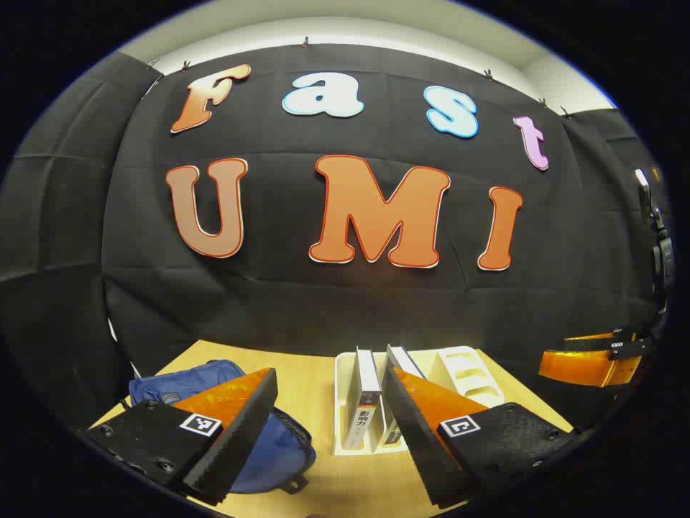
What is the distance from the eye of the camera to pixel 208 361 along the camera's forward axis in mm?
618

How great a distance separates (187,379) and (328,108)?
89.5cm

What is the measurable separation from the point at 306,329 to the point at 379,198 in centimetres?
51.4

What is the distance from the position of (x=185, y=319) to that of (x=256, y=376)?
797 mm

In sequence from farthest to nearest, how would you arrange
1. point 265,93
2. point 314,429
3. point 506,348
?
point 506,348 → point 265,93 → point 314,429

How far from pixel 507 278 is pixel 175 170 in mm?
1204

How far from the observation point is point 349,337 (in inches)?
29.10

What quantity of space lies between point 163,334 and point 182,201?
2.010 feet

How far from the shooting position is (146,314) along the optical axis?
625mm

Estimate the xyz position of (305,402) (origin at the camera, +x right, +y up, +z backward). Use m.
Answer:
(-0.101, -0.443, -0.505)

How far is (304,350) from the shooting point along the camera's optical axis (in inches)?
29.62

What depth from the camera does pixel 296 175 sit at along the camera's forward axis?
1.869 feet

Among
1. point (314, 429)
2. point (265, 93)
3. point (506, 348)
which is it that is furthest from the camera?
point (506, 348)

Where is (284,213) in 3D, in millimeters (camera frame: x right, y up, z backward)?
(-164, 142, -598)

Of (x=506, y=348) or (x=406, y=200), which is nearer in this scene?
(x=406, y=200)

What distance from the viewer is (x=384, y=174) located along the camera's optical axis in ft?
1.920

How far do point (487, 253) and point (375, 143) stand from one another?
53.0 cm

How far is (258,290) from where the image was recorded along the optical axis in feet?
2.166

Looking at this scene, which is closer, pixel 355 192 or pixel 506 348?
pixel 355 192

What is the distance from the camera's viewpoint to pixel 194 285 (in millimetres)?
640

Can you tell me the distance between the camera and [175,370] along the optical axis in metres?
0.513

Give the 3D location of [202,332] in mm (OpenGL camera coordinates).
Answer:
(-540, -317, -714)

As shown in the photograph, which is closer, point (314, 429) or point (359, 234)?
point (314, 429)
